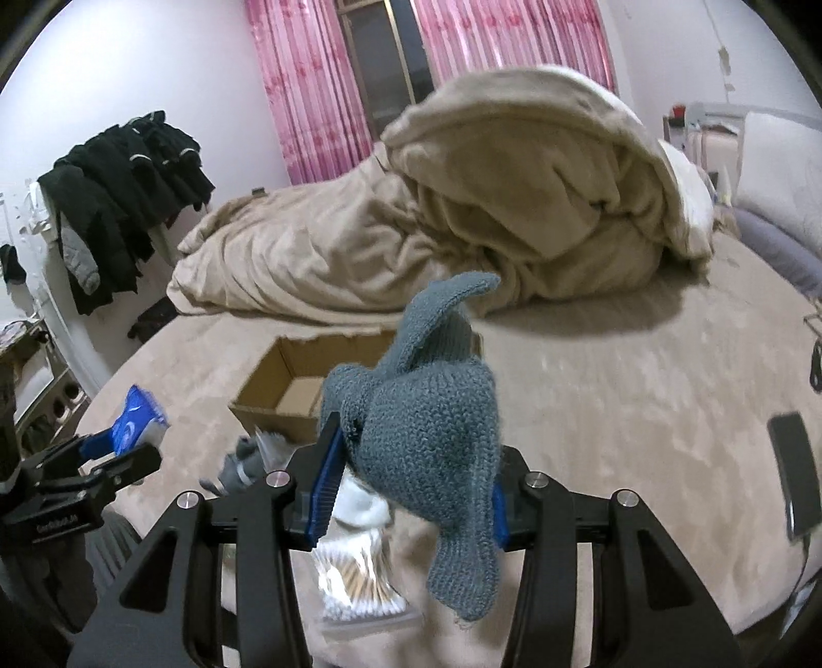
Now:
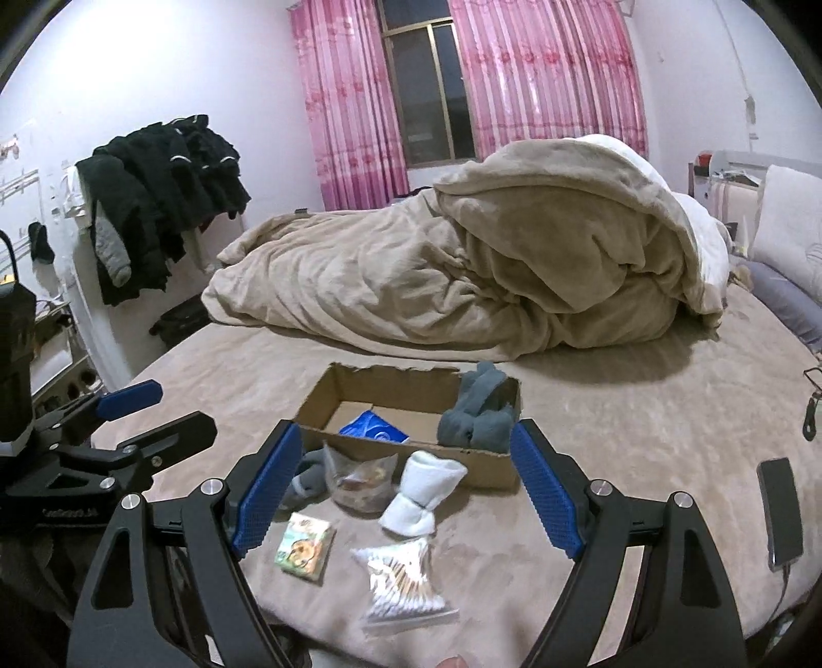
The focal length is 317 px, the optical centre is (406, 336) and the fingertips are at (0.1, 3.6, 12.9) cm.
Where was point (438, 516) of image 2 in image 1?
[392, 501]
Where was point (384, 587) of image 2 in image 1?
[332, 588]
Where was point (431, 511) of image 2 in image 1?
[383, 495]
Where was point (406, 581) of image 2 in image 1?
[357, 580]
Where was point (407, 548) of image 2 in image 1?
[359, 541]
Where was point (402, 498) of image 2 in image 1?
[348, 482]
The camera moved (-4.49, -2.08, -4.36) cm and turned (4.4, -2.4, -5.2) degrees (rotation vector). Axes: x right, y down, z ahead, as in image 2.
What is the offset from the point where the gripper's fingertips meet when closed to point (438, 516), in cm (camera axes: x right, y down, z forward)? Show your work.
In image 1: (392, 501)
Lens distortion: too large to triangulate
Estimated depth: about 28.5 cm
Right of the camera: about 3.3 cm
Down from the camera: about 18.3 cm
Offset = (right, down, depth) - fingertips = (3.3, 18.3, 28.5) - (0.1, 3.6, 12.9) = (3.2, 14.7, 15.6) cm
Between the fingers? no
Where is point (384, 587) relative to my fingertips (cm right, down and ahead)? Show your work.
In image 1: (332, 588)
Lens distortion: too large to triangulate
Estimated depth: about 20.6 cm
Right of the camera: about -1.9 cm
Down from the camera: about 21.3 cm
Offset = (right, down, depth) - fingertips = (-1.9, 21.3, 20.6) - (0.1, 3.6, 12.9) = (-2.0, 17.7, 7.7) cm
Between the fingers? no
